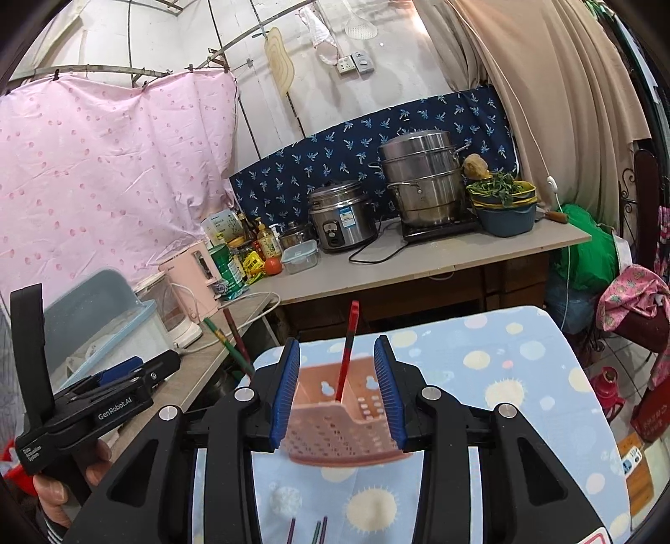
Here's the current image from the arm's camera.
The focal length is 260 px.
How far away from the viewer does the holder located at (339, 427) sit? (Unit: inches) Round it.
Around 10 in.

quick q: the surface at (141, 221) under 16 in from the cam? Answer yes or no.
No.

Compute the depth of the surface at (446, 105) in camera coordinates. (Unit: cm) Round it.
Maybe 90 cm.

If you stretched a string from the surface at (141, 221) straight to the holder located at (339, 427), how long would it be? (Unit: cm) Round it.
~94 cm

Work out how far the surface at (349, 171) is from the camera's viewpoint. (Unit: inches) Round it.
Roughly 45 in from the viewpoint.

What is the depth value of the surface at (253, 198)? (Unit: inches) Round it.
About 52 in from the camera.

